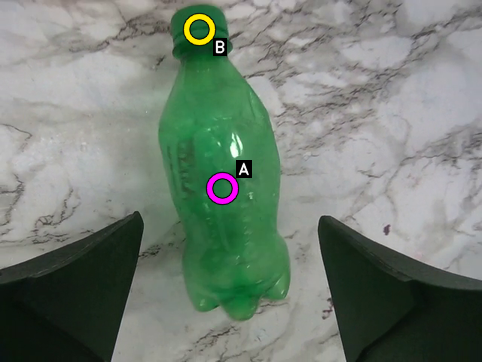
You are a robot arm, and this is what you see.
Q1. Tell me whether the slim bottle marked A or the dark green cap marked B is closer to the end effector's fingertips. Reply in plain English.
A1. closer: the slim bottle

